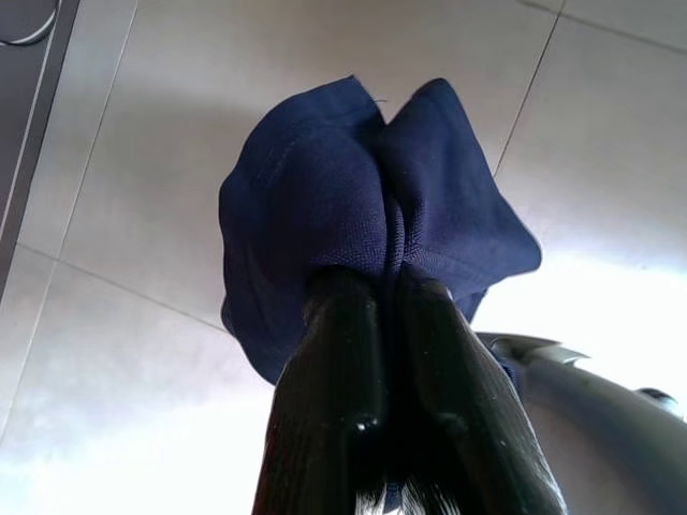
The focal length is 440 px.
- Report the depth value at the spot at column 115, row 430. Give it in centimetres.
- Approximately 71.4 centimetres
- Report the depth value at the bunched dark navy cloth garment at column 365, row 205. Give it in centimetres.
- Approximately 10.1 centimetres
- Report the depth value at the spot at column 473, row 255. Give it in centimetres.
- Approximately 12.3 centimetres
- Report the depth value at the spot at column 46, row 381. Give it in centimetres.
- Approximately 73.7 centimetres
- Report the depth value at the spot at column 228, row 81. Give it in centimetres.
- Approximately 64.3 centimetres
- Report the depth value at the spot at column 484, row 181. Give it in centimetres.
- Approximately 14.5 centimetres
